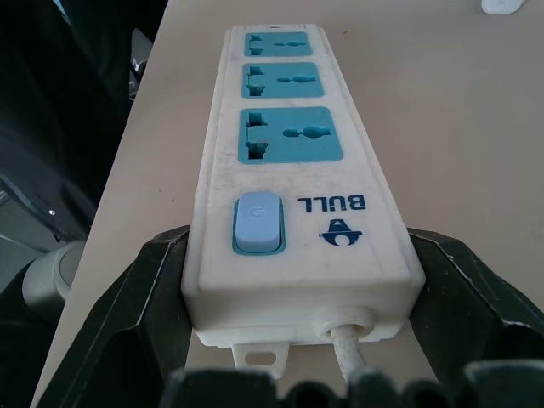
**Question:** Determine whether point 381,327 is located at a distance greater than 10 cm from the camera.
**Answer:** Nope

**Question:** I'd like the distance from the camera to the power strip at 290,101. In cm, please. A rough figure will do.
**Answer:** 12 cm

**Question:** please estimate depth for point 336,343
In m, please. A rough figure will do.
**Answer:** 0.08 m

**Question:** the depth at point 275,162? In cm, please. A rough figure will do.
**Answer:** 10 cm

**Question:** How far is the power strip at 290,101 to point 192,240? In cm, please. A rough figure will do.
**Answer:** 7 cm

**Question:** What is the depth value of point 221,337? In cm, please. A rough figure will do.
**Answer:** 9 cm

